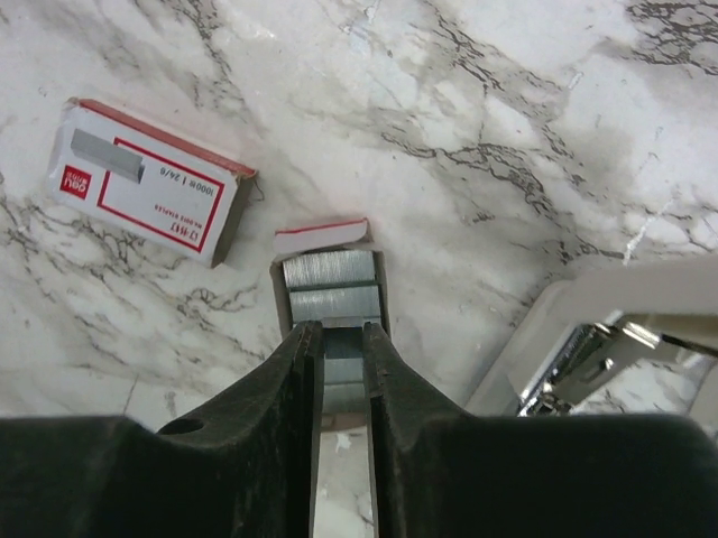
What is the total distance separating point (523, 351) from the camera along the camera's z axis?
0.180 m

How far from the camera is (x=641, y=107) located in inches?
6.67

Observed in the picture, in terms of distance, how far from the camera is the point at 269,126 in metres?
0.181

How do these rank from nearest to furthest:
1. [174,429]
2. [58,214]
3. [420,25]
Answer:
[174,429] < [420,25] < [58,214]

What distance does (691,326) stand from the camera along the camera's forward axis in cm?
11.3

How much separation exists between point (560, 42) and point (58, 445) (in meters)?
0.185

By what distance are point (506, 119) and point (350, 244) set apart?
72 millimetres

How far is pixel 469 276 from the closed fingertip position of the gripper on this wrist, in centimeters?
6.4

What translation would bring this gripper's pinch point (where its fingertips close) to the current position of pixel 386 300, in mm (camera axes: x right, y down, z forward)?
(16, -7, 39)

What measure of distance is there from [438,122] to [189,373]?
0.473 ft

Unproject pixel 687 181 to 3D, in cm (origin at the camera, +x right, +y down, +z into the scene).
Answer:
(11.8, -3.2, 17.4)

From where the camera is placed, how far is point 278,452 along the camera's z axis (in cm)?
7.4

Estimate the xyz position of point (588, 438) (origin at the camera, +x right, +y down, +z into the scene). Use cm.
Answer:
(1.6, 1.2, 3.3)

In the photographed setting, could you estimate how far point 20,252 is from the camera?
0.658 ft

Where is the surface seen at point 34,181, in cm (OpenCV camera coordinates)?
(-13.0, -3.5, 19.3)

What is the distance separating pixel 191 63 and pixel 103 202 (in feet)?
0.197

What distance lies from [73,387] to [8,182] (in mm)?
91

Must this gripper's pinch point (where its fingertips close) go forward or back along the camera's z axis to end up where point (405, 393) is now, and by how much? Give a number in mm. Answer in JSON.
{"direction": "back", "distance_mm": 61}

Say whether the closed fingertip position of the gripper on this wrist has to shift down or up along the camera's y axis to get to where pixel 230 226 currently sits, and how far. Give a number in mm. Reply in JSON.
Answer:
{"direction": "up", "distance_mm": 35}

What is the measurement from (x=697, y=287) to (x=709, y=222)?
9.1 centimetres

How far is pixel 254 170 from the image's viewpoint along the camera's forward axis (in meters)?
0.182

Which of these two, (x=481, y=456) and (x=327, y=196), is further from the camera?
(x=327, y=196)

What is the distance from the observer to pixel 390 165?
7.12 inches

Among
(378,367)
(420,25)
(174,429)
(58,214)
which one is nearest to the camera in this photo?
(174,429)

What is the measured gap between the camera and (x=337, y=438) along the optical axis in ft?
0.685

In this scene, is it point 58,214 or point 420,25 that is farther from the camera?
point 58,214
